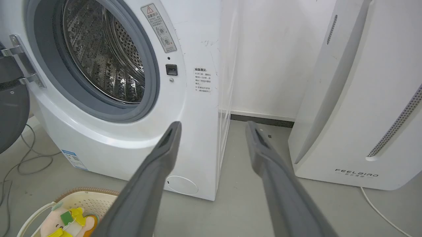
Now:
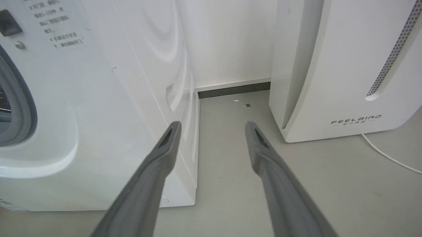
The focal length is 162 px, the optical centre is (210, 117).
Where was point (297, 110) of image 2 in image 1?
[310, 152]
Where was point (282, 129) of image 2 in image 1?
[294, 164]
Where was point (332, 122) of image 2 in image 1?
[336, 169]
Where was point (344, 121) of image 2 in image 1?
[346, 171]
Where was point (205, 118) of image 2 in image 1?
[232, 137]
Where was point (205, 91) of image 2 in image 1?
[236, 114]
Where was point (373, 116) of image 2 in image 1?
[371, 174]
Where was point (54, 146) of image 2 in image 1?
[146, 131]
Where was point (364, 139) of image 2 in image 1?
[361, 191]
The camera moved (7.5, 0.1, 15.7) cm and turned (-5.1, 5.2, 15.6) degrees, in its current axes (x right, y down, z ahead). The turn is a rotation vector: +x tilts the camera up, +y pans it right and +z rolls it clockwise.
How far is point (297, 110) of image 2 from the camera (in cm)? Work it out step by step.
Match in image 1: (310, 152)
Lens distortion: small
Without the rotation = (310, 152) rotated by (5.1, -5.2, -15.6) degrees = (294, 111)
Disparity in x = 294 - 297 = -3 px, too small to triangulate
Estimated depth: about 43.8 cm
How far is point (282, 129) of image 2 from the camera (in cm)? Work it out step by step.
Match in image 1: (294, 164)
Lens distortion: small
Without the rotation = (294, 164) rotated by (5.1, -5.2, -15.6) degrees = (282, 126)
Disparity in y = 126 - 129 = -3 px, too small to triangulate
Estimated depth: about 54.4 cm
